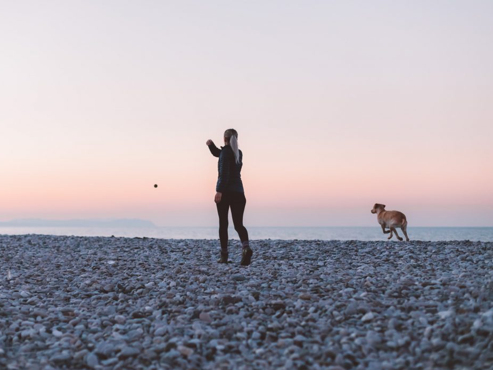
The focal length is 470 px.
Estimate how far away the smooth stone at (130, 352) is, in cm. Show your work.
Edges: (118, 353), (139, 350)
True span ≈ 23.9 cm
Span in the image = √((139 − 118)² + (353 − 350)²) = 21 px
Depth = focal length × true span ÷ span in the image = 470 × 23.9 ÷ 21 = 534.9 cm
